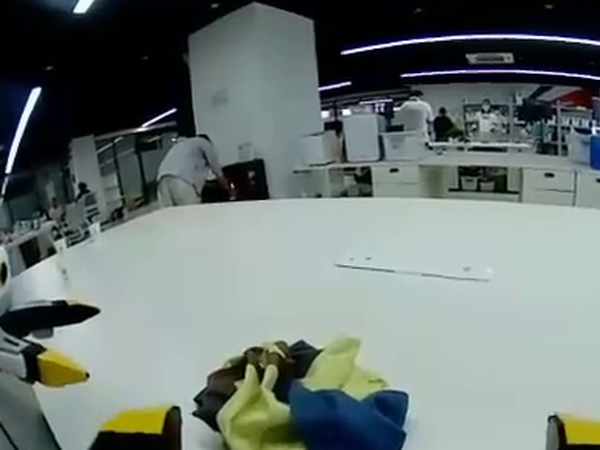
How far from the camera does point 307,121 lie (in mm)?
3444

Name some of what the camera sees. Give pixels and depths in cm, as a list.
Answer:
- thin flat marking (411, 267): 57.8 cm
- garment (302, 424): 21.2 cm

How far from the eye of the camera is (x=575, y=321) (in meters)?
0.315

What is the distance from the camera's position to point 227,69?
9.759ft

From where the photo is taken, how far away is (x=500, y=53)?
471.0 centimetres

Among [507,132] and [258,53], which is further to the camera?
[507,132]

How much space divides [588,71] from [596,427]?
7.039 metres

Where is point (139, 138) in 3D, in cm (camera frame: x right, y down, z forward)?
(-320.1, -175.3, 583.4)

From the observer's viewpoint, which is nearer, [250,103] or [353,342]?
[353,342]

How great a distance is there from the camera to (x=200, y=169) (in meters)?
2.517

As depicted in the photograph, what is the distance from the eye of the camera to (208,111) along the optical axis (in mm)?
3215

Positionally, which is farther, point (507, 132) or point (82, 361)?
point (507, 132)

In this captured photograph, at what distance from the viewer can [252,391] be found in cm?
24.9

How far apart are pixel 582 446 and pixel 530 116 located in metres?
6.315

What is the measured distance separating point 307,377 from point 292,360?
29 mm

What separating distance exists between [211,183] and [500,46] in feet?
17.776

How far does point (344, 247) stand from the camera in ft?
2.462

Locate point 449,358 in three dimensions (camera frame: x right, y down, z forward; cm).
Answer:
(16.8, 15.2, 32.5)
